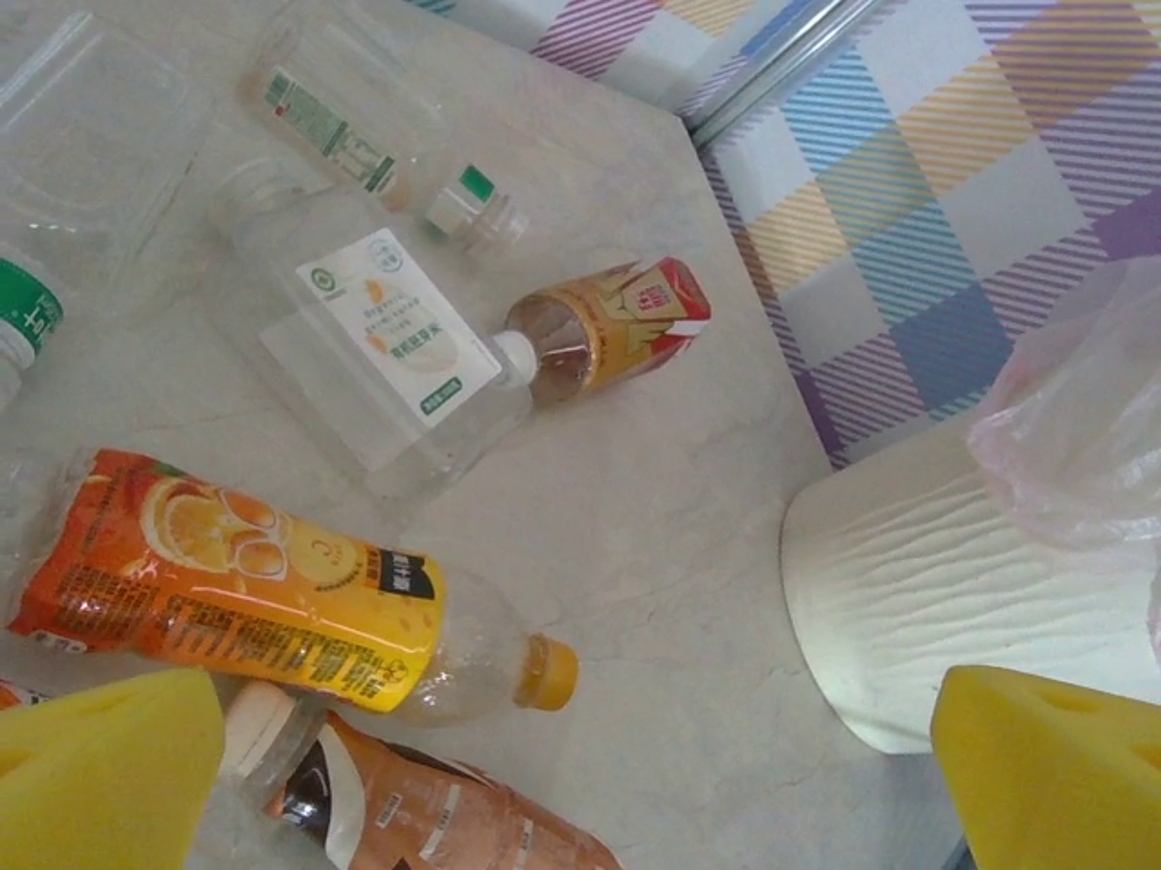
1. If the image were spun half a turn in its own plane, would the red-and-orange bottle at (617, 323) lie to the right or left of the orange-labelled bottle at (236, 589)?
Left.
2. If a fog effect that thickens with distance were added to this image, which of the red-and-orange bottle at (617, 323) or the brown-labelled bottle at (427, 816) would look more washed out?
The red-and-orange bottle.
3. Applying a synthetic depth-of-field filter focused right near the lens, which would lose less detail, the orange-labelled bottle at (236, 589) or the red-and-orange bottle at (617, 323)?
The orange-labelled bottle.
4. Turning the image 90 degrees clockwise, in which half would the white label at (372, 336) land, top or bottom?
Top.
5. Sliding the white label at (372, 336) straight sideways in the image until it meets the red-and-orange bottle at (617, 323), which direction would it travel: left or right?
Right.
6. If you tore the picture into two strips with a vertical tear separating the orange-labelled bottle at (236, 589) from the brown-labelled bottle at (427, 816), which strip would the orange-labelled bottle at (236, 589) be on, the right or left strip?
Left.
